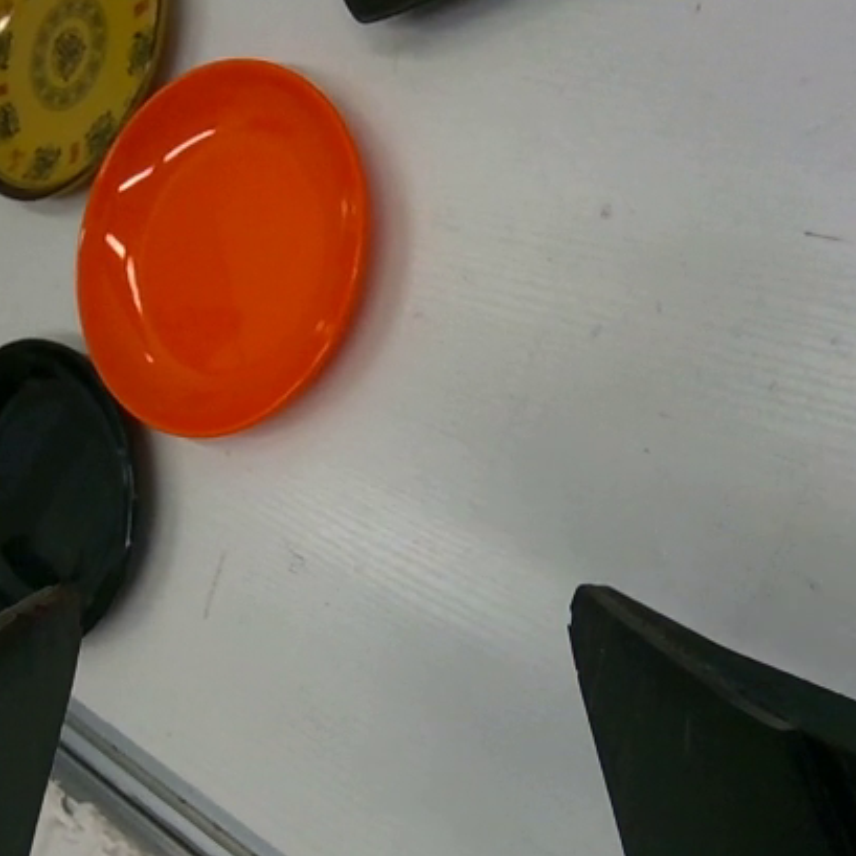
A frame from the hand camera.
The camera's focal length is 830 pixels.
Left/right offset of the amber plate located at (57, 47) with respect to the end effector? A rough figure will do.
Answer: left 13 centimetres
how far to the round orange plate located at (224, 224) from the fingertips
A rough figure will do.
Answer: 23 centimetres
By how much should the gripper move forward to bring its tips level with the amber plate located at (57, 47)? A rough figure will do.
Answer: 34 centimetres
